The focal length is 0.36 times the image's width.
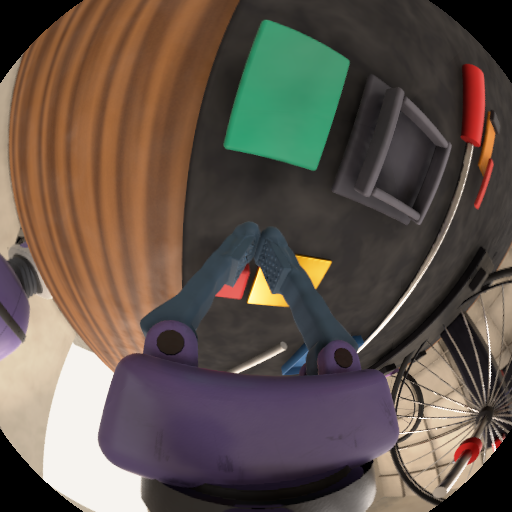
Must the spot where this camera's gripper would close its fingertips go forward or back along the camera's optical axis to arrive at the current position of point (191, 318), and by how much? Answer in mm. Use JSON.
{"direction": "back", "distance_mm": 70}

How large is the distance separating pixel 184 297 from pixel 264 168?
11.4 cm

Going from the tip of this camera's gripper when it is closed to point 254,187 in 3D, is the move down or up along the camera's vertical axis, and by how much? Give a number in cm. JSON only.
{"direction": "up", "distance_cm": 4.4}

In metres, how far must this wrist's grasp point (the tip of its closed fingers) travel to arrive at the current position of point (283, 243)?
0.024

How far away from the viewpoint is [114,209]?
15.6 cm

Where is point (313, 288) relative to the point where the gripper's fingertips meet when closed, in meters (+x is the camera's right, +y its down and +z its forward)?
(0.030, 0.029, -0.040)

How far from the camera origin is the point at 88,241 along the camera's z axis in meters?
0.171

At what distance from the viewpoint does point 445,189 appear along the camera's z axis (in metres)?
0.147

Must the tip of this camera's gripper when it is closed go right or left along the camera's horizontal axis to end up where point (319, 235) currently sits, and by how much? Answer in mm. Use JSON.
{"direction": "right", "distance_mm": 62}

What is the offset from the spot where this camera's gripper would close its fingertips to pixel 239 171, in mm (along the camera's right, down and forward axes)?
(-14, -55, 1)

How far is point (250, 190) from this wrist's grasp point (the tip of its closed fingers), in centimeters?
4.4

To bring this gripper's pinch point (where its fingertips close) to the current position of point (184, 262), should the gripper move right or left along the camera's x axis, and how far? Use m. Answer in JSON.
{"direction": "left", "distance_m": 0.075}

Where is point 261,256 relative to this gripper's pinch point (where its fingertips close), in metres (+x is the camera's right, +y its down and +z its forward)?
(0.003, 0.012, -0.009)

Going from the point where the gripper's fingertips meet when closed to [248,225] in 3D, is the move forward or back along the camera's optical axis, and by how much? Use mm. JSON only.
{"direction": "back", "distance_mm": 18}

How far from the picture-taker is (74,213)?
0.147 metres

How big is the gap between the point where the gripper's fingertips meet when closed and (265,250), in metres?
0.018

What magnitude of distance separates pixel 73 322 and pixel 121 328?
183 millimetres

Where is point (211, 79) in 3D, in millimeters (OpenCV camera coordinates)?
(-33, -129, 90)

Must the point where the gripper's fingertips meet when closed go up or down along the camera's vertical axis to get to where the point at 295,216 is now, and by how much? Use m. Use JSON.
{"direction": "up", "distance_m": 0.024}

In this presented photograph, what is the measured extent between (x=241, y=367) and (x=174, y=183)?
1.132ft
